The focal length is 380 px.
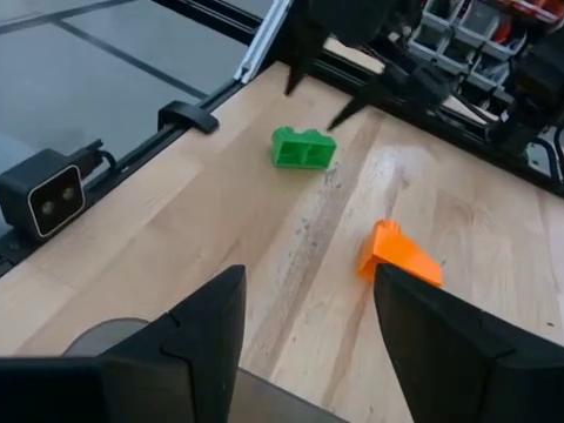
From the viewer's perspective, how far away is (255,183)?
377 millimetres

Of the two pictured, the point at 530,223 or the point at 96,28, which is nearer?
the point at 530,223

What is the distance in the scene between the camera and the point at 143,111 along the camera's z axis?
1734 millimetres

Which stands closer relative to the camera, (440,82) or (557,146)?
(440,82)

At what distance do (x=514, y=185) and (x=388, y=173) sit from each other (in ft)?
0.683

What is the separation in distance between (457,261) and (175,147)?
12.05 inches

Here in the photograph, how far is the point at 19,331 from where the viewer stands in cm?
22.2

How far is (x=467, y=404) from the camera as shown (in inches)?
2.53

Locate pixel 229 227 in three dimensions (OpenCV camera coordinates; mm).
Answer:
(-45, 14, 329)

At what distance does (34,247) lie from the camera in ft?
0.853

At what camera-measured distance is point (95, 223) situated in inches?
11.40

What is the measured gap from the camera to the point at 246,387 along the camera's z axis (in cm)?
16.7

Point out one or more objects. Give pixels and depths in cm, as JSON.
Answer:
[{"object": "orange brick", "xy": [400, 252], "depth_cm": 32.6}, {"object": "green brick", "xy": [304, 146], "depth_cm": 40.1}]

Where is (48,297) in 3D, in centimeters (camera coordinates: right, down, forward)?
(-15.1, 5.6, 24.1)

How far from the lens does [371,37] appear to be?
0.256 metres

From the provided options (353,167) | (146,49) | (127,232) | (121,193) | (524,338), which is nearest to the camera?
(524,338)

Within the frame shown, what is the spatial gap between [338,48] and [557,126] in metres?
0.358

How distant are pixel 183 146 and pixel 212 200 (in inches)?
3.05
